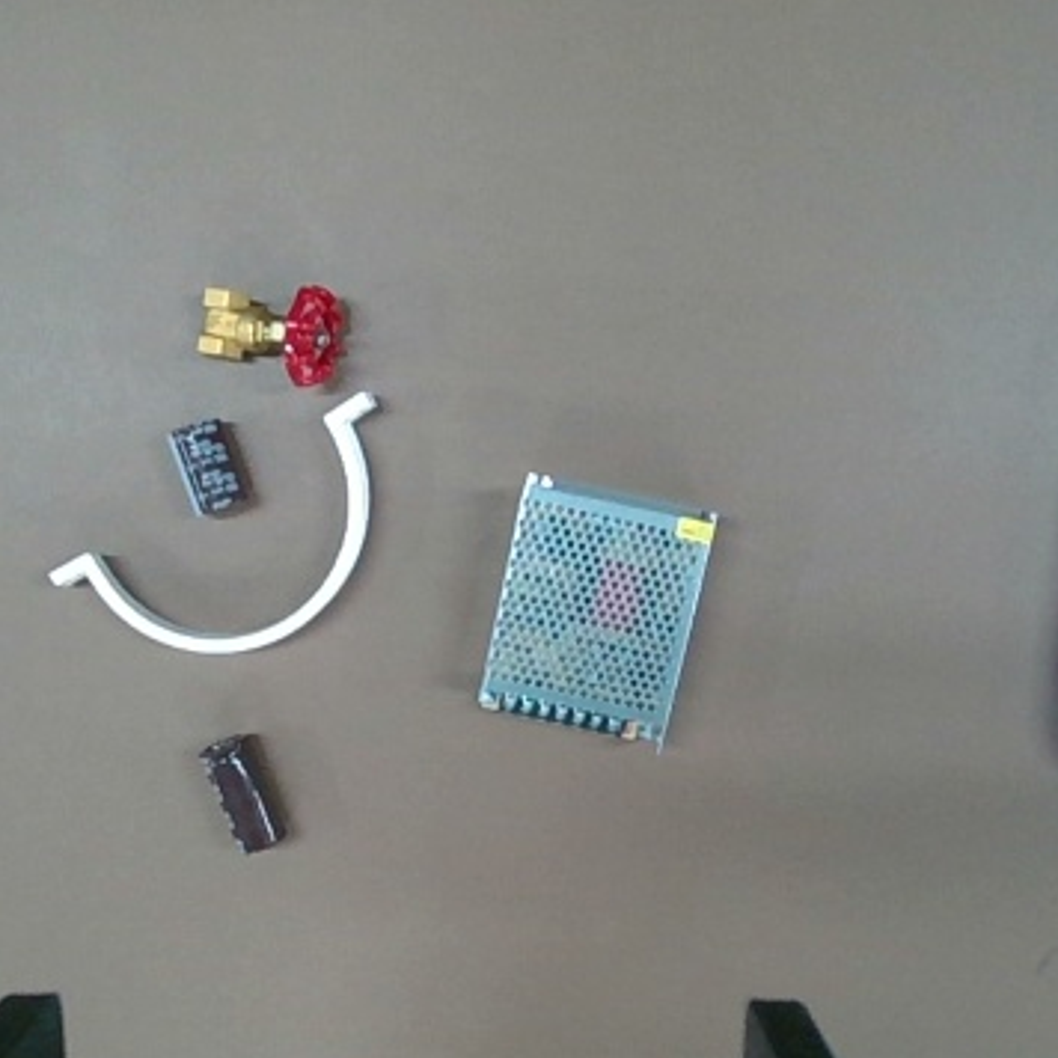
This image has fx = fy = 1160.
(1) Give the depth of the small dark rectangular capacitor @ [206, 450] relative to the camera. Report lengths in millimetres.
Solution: 606 millimetres
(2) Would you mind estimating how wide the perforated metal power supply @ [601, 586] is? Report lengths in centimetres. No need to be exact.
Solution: 10 centimetres
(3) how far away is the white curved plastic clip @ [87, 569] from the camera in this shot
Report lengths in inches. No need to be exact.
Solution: 24 inches
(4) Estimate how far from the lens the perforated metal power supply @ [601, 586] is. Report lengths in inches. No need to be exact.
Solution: 23 inches
